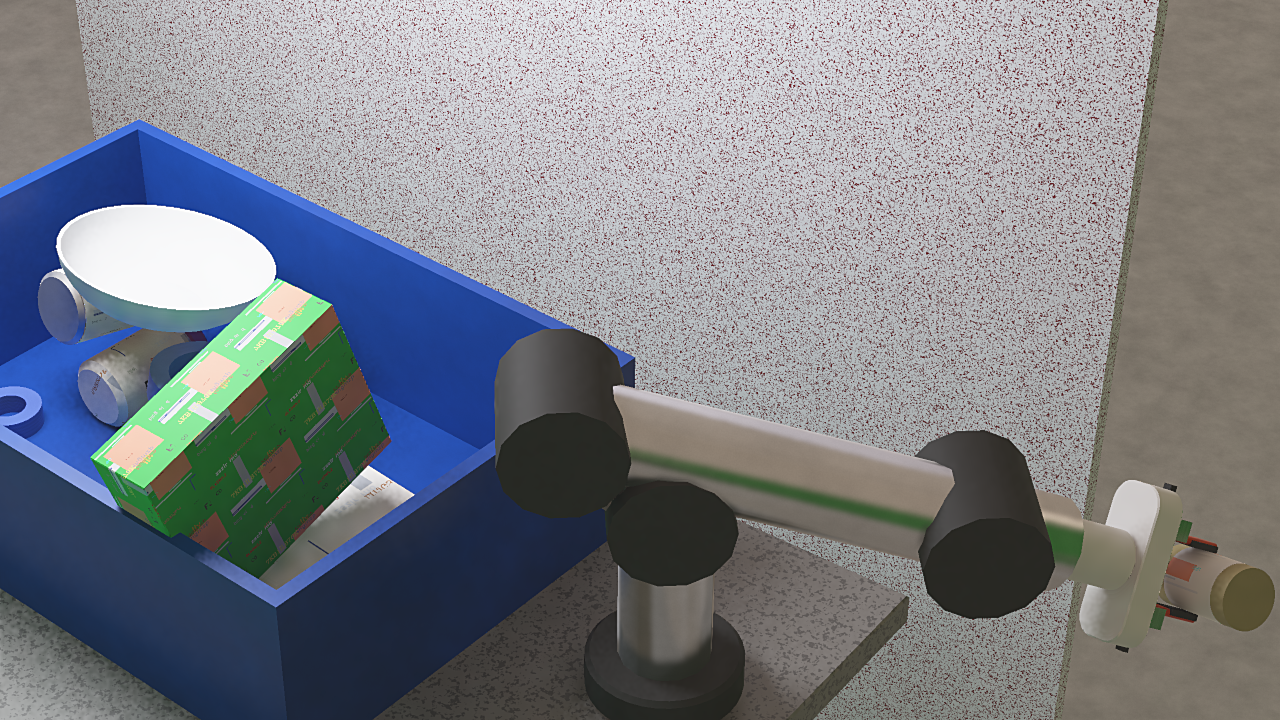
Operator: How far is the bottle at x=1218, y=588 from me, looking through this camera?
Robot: Around 1.83 m.
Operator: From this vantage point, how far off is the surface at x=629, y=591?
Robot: Around 1.83 m.
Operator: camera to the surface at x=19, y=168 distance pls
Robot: Around 4.33 m.
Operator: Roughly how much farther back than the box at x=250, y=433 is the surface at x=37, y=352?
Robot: Around 0.45 m.
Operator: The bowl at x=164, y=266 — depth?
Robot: Around 2.17 m.
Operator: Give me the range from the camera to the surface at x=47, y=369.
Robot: Around 2.25 m.
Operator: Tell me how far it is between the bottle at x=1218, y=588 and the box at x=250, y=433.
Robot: Around 0.73 m.
